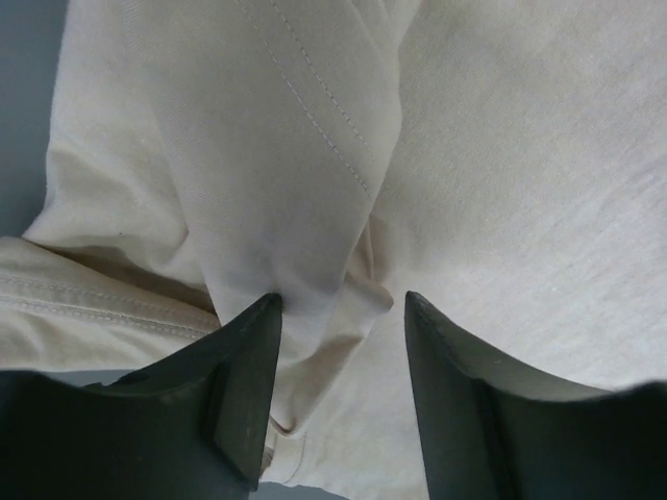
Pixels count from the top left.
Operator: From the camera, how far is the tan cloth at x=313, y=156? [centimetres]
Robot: 11.2cm.
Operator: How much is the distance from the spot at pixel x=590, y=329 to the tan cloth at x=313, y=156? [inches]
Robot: 5.3in.
